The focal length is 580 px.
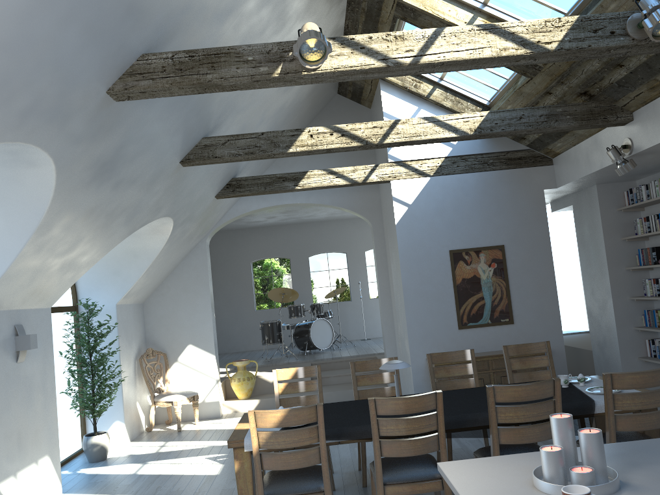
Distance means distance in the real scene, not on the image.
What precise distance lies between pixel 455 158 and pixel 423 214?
883mm

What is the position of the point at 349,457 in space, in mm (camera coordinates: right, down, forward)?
(201, 2136, 5857)

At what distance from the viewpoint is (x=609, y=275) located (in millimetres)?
7651

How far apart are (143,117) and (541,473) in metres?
3.60

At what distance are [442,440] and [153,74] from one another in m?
2.95

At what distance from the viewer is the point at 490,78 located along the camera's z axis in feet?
23.2

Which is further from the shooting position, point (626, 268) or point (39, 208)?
point (626, 268)

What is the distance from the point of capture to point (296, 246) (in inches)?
552

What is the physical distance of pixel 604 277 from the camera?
777 centimetres

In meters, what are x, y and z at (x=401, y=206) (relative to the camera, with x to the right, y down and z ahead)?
(0.95, -0.55, 7.66)

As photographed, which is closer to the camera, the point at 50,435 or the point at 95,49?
the point at 95,49

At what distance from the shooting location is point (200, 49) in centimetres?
372

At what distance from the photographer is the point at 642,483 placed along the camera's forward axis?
2084mm

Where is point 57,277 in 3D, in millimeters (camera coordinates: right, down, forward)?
(-2491, 270, 5262)

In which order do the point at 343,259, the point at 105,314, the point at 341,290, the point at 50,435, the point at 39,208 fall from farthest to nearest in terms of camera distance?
the point at 343,259
the point at 341,290
the point at 105,314
the point at 50,435
the point at 39,208

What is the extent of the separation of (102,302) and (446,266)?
4.56 m

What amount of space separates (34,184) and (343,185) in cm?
437

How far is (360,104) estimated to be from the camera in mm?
9066

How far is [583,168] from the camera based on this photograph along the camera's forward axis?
6943 millimetres

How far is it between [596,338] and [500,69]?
4.07 metres

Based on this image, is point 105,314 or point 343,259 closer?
point 105,314

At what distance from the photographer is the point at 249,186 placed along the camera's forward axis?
7.65 metres

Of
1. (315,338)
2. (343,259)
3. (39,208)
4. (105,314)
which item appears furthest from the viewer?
(343,259)
